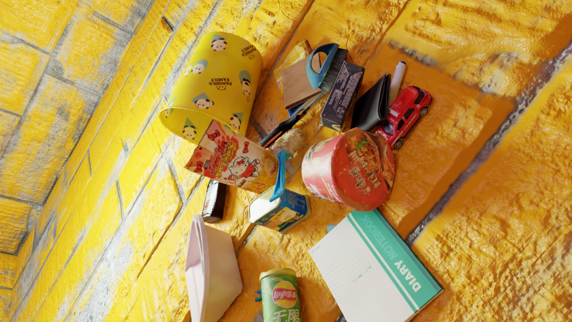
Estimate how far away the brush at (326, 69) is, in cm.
86.3
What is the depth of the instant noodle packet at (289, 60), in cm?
100.5
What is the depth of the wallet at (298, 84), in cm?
93.3
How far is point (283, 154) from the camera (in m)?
0.812
